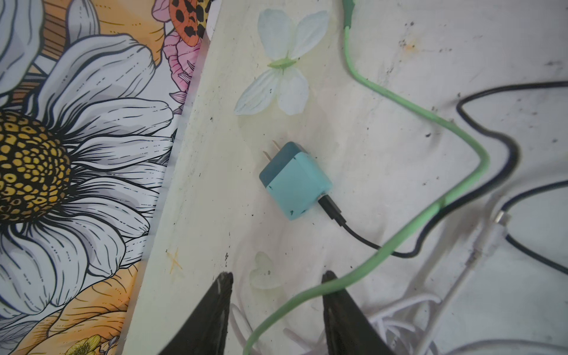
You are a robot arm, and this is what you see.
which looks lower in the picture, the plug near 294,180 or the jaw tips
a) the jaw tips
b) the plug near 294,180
a
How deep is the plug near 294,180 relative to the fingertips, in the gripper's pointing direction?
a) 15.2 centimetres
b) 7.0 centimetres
b
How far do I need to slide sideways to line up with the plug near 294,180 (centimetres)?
right: 1.5 centimetres
